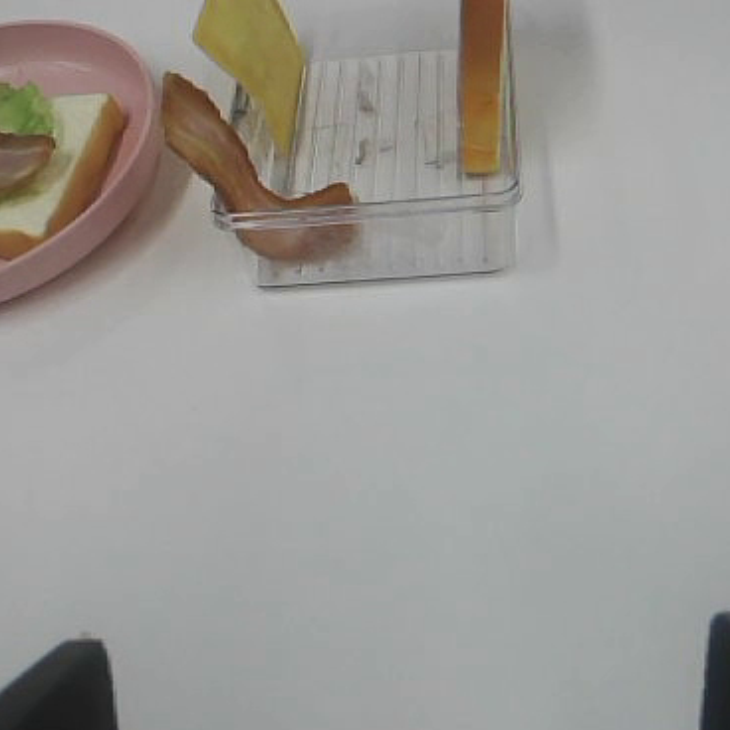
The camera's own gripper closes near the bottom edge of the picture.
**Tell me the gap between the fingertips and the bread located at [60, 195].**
42.0 centimeters

